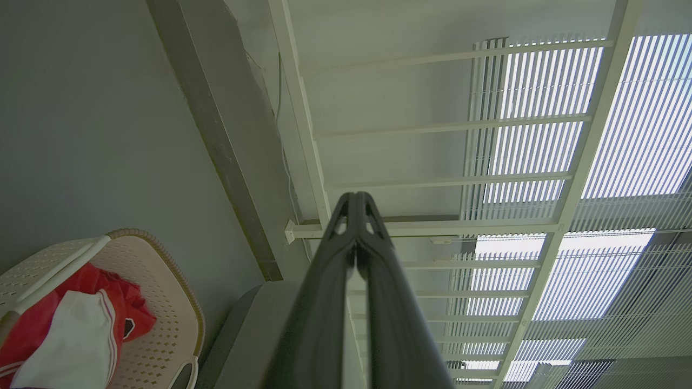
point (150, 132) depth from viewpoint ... 22 in
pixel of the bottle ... no bottle visible
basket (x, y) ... (162, 302)
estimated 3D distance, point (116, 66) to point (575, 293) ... 77 in
